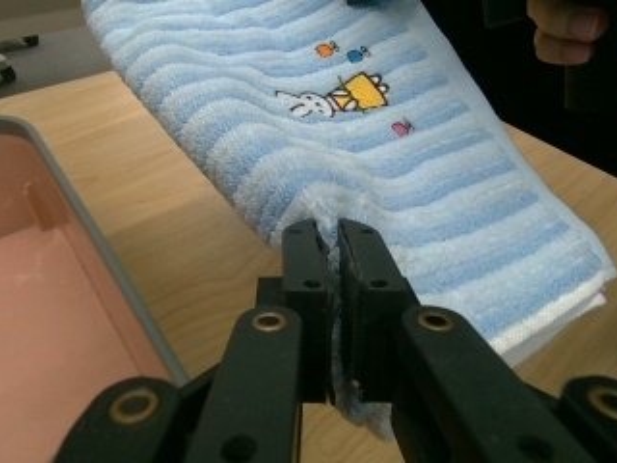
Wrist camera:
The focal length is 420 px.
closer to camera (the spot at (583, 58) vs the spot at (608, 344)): The spot at (583, 58)
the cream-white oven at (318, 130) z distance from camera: No cream-white oven visible
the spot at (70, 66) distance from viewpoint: 167 centimetres
